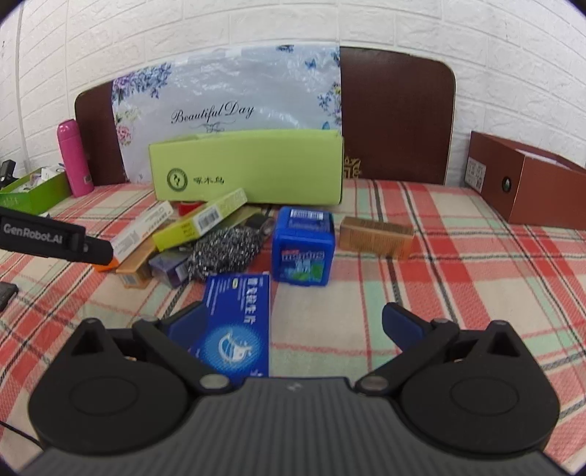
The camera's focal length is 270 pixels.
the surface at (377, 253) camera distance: 288 millimetres
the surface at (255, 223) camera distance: 299 millimetres
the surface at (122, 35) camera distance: 388 millimetres
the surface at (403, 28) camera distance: 350 millimetres
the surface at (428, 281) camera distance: 247 millimetres
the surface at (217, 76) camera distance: 419 millimetres
